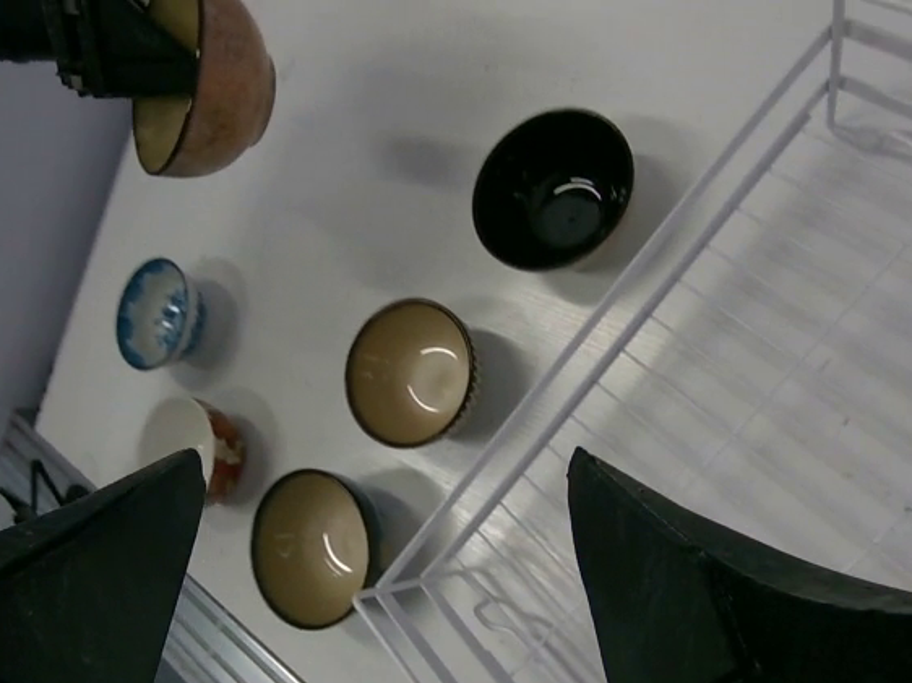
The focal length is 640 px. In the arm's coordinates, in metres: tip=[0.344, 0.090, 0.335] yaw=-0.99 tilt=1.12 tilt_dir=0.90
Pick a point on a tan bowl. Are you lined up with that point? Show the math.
Tan bowl: pixel (412, 372)
Where the gripper would land if lowered straight down: (668, 477)
Gap right in the image ≈ -0.192 m
Gap up in the image ≈ 0.087 m
Image right, in the arm's axes = (cos(yaw), sin(yaw)) = (cos(-0.99), sin(-0.99)) = (0.549, -0.836)
Image up, in the arm's axes = (-sin(yaw), cos(yaw)) = (0.836, 0.549)
Move = gap right · image right + gap up · image up = -0.192 · (0.549, -0.836) + 0.087 · (0.836, 0.549) = (-0.033, 0.208) m
Goal = tip + move = (0.344, 0.090) + (-0.033, 0.208) = (0.311, 0.298) m
Distance to move = √((-0.033)² + 0.208²) = 0.211 m
Lined up (within 0.02 m)? 0.211 ≥ 0.02, so no
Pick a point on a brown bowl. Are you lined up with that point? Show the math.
Brown bowl: pixel (315, 531)
Where the gripper would land if lowered straight down: (668, 477)
Gap right in the image ≈ -0.284 m
Gap up in the image ≈ -0.044 m
Image right, in the arm's axes = (cos(yaw), sin(yaw)) = (cos(-0.99), sin(-0.99)) = (0.549, -0.836)
Image up, in the arm's axes = (-sin(yaw), cos(yaw)) = (0.836, 0.549)
Move = gap right · image right + gap up · image up = -0.284 · (0.549, -0.836) + (-0.044) · (0.836, 0.549) = (-0.193, 0.213) m
Goal = tip + move = (0.344, 0.090) + (-0.193, 0.213) = (0.151, 0.303) m
Distance to move = √((-0.193)² + 0.213²) = 0.287 m
Lined up (within 0.02 m)? 0.287 ≥ 0.02, so no
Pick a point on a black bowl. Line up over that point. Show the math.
Black bowl: pixel (557, 179)
Where the gripper would land if lowered straight down: (668, 477)
Gap right in the image ≈ -0.061 m
Gap up in the image ≈ 0.217 m
Image right, in the arm's axes = (cos(yaw), sin(yaw)) = (cos(-0.99), sin(-0.99)) = (0.549, -0.836)
Image up, in the arm's axes = (-sin(yaw), cos(yaw)) = (0.836, 0.549)
Move = gap right · image right + gap up · image up = -0.061 · (0.549, -0.836) + 0.217 · (0.836, 0.549) = (0.148, 0.170) m
Goal = tip + move = (0.344, 0.090) + (0.148, 0.170) = (0.492, 0.260) m
Distance to move = √(0.148² + 0.170²) = 0.225 m
Lined up to begin with (within 0.02 m)? 0.225 ≥ 0.02, so no
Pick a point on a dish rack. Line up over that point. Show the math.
Dish rack: pixel (752, 390)
Where the gripper would land if lowered straight down: (668, 477)
Gap right in the image ≈ 0.053 m
Gap up in the image ≈ 0.055 m
Image right, in the arm's axes = (cos(yaw), sin(yaw)) = (cos(-0.99), sin(-0.99)) = (0.549, -0.836)
Image up, in the arm's axes = (-sin(yaw), cos(yaw)) = (0.836, 0.549)
Move = gap right · image right + gap up · image up = 0.053 · (0.549, -0.836) + 0.055 · (0.836, 0.549) = (0.075, -0.014) m
Goal = tip + move = (0.344, 0.090) + (0.075, -0.014) = (0.419, 0.076) m
Distance to move = √(0.075² + (-0.014)²) = 0.076 m
Lined up to begin with (within 0.02 m)? 0.076 ≥ 0.02, so no
